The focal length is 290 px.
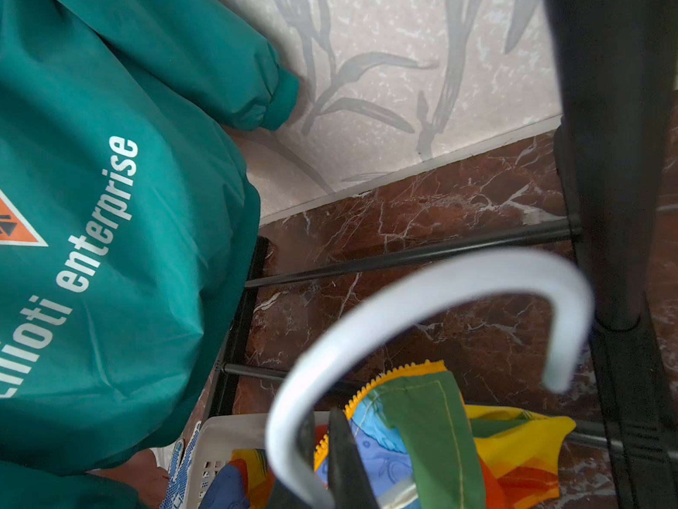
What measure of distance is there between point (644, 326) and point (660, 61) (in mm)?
239

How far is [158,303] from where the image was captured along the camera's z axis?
0.223 meters

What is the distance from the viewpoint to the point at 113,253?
206 mm

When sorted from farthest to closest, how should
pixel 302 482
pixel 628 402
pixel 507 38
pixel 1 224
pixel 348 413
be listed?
1. pixel 507 38
2. pixel 628 402
3. pixel 1 224
4. pixel 348 413
5. pixel 302 482

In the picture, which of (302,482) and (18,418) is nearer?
(302,482)

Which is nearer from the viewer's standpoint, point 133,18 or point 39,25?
point 39,25

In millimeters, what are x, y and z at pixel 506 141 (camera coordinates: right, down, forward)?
(212, -135, 387)

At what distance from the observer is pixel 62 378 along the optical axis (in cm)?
17.7

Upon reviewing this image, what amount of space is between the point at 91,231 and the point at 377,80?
0.343 metres

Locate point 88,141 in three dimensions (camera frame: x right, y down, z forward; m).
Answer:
(-0.188, -0.079, 0.204)

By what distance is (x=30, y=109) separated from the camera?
185 mm

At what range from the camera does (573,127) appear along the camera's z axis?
88 mm

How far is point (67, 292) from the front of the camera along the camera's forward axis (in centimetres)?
19.0

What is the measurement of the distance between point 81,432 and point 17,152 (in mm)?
194

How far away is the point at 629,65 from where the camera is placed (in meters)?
0.066

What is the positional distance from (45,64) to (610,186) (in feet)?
1.020

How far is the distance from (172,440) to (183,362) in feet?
0.351

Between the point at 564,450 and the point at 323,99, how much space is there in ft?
1.433

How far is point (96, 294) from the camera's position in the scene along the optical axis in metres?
0.200

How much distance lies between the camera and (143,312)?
0.709ft

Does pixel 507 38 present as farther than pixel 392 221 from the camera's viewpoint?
No

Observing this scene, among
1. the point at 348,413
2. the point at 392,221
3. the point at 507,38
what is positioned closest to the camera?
the point at 348,413

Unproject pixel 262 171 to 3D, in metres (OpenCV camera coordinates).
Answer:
(-0.156, -0.156, 0.575)
